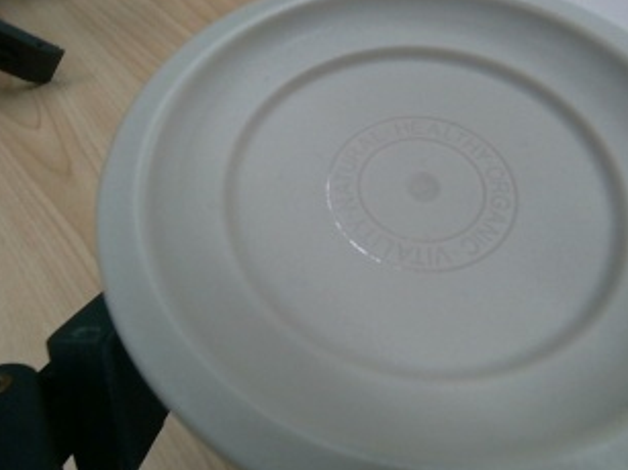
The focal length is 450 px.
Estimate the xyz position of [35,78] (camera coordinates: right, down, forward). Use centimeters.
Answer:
(-14.4, -8.2, 24.5)

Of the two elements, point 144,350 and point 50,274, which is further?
point 50,274

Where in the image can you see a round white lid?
[432, 240]

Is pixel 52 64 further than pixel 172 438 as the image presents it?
Yes

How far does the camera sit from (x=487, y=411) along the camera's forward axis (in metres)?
0.06

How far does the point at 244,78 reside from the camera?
0.09 metres

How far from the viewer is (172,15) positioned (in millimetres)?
284

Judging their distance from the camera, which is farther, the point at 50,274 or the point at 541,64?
the point at 50,274

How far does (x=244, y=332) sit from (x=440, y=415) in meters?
0.03

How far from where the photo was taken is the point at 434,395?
6.2 centimetres

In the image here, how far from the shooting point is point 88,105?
24.2cm

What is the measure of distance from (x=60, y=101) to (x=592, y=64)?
25.0cm

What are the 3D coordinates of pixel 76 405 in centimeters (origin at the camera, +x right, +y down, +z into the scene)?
(-3.5, 2.5, 6.8)

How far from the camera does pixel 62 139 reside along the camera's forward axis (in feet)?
0.75

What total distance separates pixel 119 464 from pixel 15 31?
23.6 centimetres

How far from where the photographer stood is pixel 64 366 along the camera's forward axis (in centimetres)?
6.6

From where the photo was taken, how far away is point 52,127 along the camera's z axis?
233 millimetres
